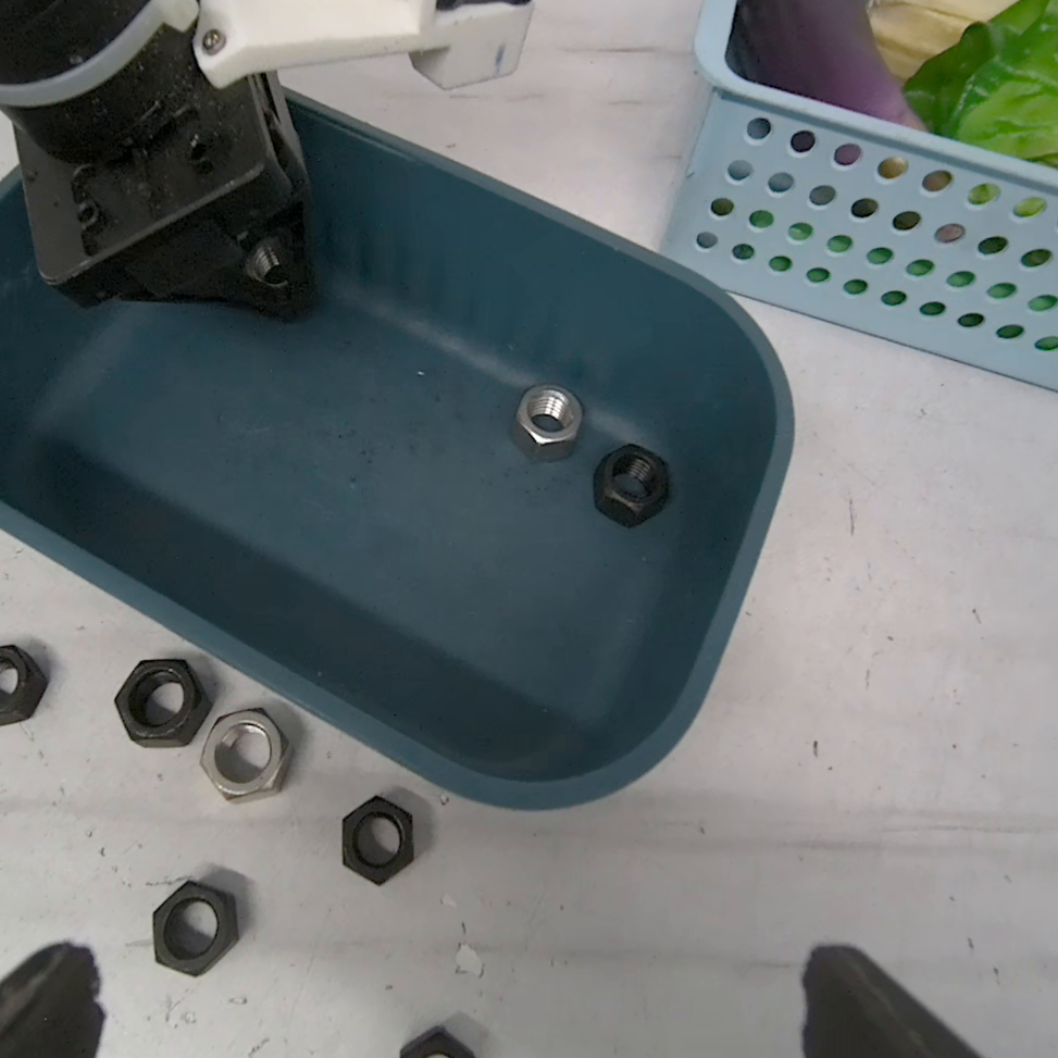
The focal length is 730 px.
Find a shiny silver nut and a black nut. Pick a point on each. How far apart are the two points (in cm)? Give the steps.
Shiny silver nut: at (547, 417), depth ≈ 27.9 cm
Black nut: at (156, 674), depth ≈ 22.7 cm
Offset in the image plane ≈ 15.3 cm
Depth offset = 27.9 − 22.7 = 5.2 cm
Total distance = √(offset in the image plane² + depth offset²) = √(15.3² + 5.2²) = 16.2 cm
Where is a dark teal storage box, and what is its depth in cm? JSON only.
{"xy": [286, 480], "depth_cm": 26.3}
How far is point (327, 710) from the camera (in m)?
0.170
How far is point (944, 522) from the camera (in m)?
0.275
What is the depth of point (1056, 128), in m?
0.240
